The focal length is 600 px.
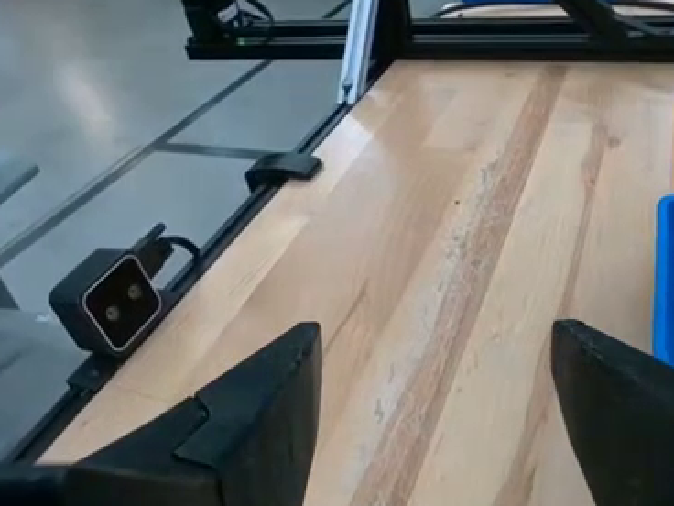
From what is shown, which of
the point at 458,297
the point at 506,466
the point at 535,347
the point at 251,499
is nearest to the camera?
the point at 251,499

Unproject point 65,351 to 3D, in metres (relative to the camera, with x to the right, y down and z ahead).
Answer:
(-0.292, 0.106, 0.660)

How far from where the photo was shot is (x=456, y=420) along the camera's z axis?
0.892ft

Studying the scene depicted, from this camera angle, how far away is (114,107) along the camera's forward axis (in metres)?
3.00

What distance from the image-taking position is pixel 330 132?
530mm

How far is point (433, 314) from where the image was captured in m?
0.33

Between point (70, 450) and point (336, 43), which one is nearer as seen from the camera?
point (70, 450)

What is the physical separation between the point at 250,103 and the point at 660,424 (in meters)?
2.82

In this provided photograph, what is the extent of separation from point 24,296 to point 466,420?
1.88 meters

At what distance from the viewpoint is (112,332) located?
1.107 ft

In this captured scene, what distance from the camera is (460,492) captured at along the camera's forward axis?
0.24 m

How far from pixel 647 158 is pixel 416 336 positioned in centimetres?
23.0

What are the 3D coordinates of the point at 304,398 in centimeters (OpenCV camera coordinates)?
(-0.5, 2.2, 9.1)

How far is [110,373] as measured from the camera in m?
0.34

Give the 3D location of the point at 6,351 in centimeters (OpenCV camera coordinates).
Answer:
(-35.1, 10.4, 65.5)

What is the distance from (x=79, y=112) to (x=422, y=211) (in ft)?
9.90

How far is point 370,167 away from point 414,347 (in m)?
0.20

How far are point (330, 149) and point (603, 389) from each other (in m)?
0.44

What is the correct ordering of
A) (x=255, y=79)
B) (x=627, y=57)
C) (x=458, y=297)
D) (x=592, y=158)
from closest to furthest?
1. (x=458, y=297)
2. (x=592, y=158)
3. (x=627, y=57)
4. (x=255, y=79)

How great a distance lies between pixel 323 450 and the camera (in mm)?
274

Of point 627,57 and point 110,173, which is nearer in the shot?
point 627,57

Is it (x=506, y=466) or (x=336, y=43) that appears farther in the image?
(x=336, y=43)

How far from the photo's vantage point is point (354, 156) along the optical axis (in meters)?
0.49
